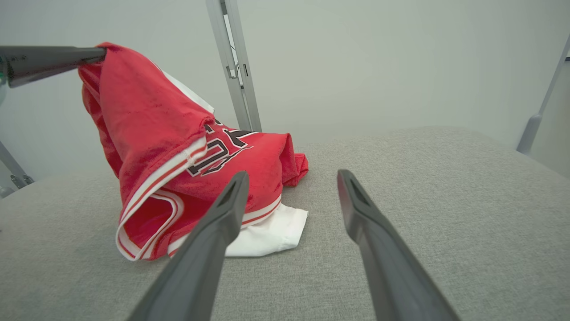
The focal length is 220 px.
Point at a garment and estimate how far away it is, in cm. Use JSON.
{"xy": [177, 154], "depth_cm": 19.6}
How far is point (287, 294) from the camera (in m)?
0.194
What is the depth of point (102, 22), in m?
0.609
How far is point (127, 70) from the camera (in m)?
0.210
